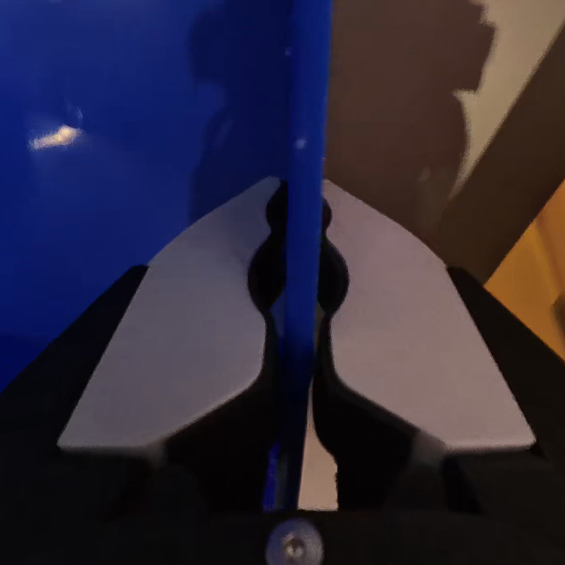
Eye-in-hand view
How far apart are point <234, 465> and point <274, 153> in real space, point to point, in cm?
~11.6cm
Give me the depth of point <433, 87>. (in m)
~0.151m
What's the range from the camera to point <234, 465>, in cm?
~8.1cm
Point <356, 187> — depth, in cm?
~18.1cm
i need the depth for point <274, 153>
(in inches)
~6.7in
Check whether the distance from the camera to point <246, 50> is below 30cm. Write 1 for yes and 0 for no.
1
